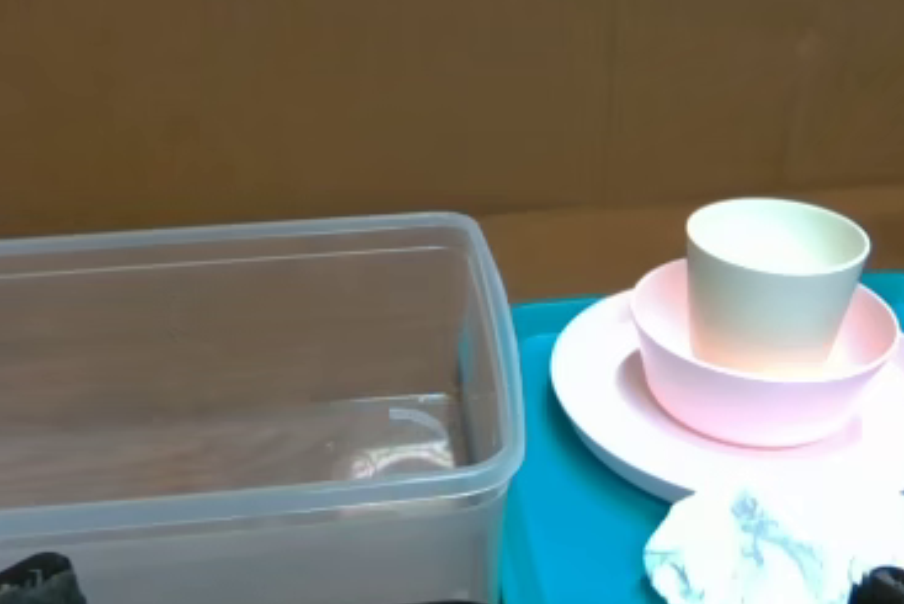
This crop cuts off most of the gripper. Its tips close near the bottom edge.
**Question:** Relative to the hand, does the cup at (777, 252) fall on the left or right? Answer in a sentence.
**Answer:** Horizontally, the cup at (777, 252) is offset from the gripper to the right.

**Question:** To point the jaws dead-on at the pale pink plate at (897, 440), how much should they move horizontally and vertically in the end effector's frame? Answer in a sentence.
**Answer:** Aligning the claw with the pale pink plate at (897, 440) in the gripper's frame takes 7.3in to the right and 5.0in down.

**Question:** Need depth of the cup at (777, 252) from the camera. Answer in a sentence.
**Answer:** The cup at (777, 252) sits 14.1in from the camera.

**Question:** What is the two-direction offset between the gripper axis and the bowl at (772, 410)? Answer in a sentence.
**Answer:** The in-plane displacement from the gripper axis to the bowl at (772, 410) amounts to 5.0in to the right and 4.4in down.

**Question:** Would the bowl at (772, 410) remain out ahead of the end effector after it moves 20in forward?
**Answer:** No

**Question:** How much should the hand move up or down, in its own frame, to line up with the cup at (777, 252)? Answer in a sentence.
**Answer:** The up/down offset of the cup at (777, 252) from the tool axis, in the tool frame, is 2.4in down.

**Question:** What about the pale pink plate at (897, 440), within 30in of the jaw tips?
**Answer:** Yes

